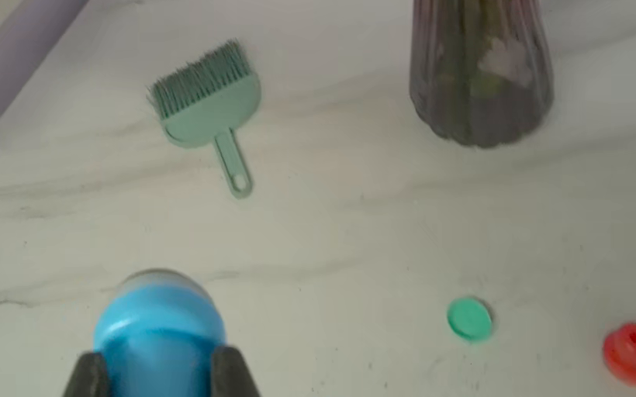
1. Estimate the distance from the camera to the point at (35, 25).
[a] 21cm [b] 11cm [c] 72cm [d] 39cm
c
2. Determine the distance from the point at (305, 336) to the point at (279, 163).
[a] 15cm [b] 34cm
a
3. Compare the depth of the point at (231, 352) and the point at (305, 336); which is closer to the camera?
[a] the point at (305, 336) [b] the point at (231, 352)
b
4. closest to cam between the point at (530, 361) and the point at (111, 271)?
[a] the point at (111, 271) [b] the point at (530, 361)
b
5. What is the distance between the point at (231, 352) and the point at (35, 25), measured point to point?
[a] 80cm [b] 120cm
a
6. Find the real distance, not the image one, between the point at (530, 361) and the point at (111, 271).
[a] 34cm [b] 61cm
a
7. Along the viewing direction, how far away is the point at (279, 163)?
[a] 19cm [b] 53cm [c] 38cm [d] 27cm
b
8. Give the depth of the point at (424, 67) relative to the camera.
[a] 46cm [b] 21cm [c] 209cm [d] 98cm
a
